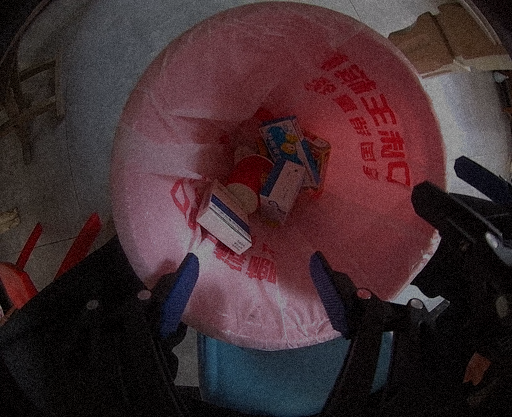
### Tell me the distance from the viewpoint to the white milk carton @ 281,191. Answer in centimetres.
The depth is 24.6 cm.

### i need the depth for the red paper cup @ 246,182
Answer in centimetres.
Looks like 25.4 cm.

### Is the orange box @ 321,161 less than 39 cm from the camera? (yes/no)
Yes.

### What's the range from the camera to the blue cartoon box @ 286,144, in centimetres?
I'd estimate 26.4 cm.

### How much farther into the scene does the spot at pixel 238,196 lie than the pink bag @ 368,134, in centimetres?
6.9 cm farther.

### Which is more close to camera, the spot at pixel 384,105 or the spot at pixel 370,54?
That would be the spot at pixel 370,54.

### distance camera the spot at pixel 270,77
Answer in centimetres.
Somewhere near 15.3 cm.

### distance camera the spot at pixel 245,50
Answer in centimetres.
That's 10.2 cm.

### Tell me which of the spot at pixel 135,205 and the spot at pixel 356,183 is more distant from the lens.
It would be the spot at pixel 356,183.

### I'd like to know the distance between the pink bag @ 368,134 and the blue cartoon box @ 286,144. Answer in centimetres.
That's roughly 11.6 cm.

